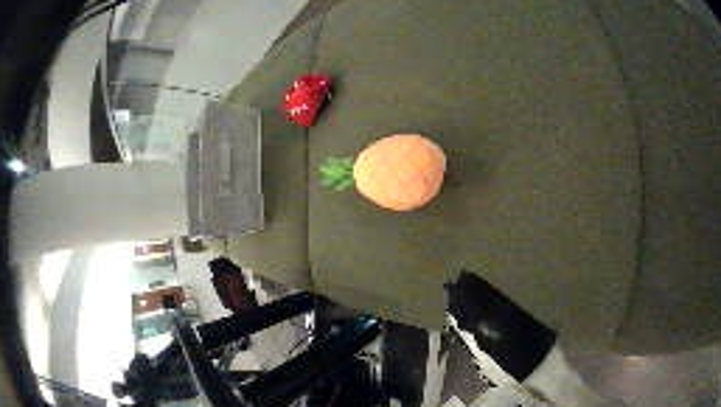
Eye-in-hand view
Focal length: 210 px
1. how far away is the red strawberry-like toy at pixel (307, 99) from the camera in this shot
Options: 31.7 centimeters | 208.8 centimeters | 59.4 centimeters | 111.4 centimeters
31.7 centimeters
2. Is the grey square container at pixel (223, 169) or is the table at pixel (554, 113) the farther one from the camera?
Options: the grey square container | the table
the grey square container
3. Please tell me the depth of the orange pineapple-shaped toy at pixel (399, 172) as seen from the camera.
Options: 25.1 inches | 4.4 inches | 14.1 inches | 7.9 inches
7.9 inches
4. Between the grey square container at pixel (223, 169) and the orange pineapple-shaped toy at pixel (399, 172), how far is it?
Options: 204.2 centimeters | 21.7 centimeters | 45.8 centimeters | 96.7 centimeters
45.8 centimeters
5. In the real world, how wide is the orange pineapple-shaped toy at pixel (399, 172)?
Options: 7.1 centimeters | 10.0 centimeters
7.1 centimeters
